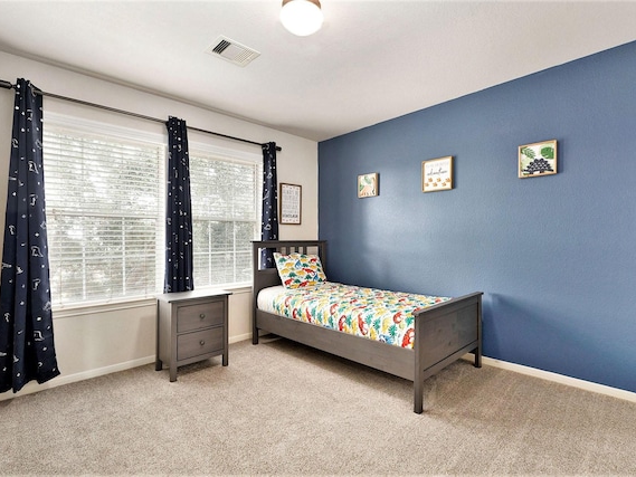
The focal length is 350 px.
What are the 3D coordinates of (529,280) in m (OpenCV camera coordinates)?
(1.73, 0.35, 2.75)

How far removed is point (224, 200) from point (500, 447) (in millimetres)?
3179

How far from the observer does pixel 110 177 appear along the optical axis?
299 cm

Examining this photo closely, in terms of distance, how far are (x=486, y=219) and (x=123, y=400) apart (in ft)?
10.4

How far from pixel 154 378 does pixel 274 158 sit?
8.26 ft

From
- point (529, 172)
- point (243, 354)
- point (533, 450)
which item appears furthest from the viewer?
point (243, 354)

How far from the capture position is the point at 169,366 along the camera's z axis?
2.84 meters

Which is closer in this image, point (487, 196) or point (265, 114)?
point (487, 196)

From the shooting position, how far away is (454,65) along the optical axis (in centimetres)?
257

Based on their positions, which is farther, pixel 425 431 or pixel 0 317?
pixel 0 317

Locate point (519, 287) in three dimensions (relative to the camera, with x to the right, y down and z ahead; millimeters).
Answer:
(1685, 410, 2812)

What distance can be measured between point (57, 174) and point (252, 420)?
92.5 inches

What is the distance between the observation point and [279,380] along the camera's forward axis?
276 cm

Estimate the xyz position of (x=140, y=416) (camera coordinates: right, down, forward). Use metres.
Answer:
(-1.12, 1.13, 2.25)

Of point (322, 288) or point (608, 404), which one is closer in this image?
point (608, 404)

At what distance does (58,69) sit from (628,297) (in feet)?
14.7

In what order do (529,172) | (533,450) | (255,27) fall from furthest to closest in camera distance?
(529,172) > (255,27) > (533,450)

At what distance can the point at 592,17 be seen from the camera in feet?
6.57

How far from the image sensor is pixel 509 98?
2.85 metres

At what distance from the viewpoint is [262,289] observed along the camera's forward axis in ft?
12.6

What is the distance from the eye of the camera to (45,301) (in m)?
2.57

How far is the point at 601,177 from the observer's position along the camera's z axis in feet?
7.82

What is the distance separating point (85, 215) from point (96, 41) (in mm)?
1288
